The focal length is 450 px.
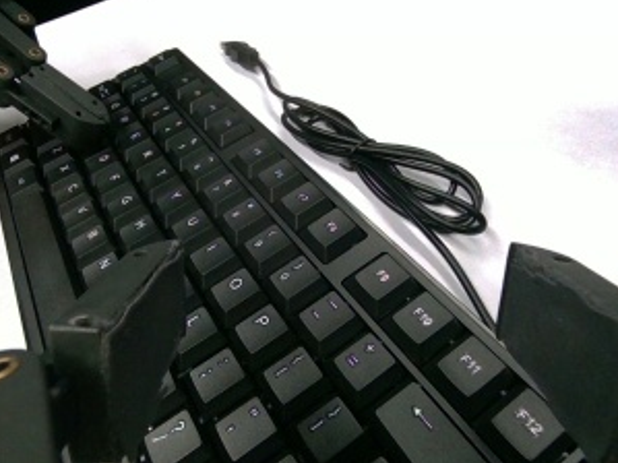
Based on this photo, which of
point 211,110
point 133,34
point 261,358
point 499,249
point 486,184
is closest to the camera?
point 261,358

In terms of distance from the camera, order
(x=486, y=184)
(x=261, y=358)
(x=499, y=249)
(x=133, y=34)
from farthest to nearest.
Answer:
(x=133, y=34), (x=486, y=184), (x=499, y=249), (x=261, y=358)

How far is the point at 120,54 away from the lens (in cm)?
33.0

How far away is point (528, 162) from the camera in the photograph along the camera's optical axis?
0.201m

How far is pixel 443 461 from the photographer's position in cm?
11.0

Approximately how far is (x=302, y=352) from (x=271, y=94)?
17.9cm

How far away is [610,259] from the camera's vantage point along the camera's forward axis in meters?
0.163

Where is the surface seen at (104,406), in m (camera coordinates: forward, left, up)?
(0.061, 0.028, -0.024)

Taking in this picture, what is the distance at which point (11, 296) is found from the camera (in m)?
0.194

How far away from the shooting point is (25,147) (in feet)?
0.784

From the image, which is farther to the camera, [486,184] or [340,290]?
[486,184]

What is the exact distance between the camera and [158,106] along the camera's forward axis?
0.239 metres

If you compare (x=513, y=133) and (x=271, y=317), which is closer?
(x=271, y=317)

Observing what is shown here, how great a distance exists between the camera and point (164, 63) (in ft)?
0.890

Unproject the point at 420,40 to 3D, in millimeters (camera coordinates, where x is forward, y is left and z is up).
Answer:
(280, -69, 118)

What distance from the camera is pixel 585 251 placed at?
0.546ft

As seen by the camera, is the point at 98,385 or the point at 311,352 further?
the point at 311,352

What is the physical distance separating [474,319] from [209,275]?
89 millimetres

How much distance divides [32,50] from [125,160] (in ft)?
0.235

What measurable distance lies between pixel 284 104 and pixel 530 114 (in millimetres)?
123

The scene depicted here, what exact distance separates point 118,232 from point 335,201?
0.295ft

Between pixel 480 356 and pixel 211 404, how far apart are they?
0.078m

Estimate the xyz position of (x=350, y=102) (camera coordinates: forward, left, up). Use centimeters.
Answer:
(25.0, -2.3, 7.1)
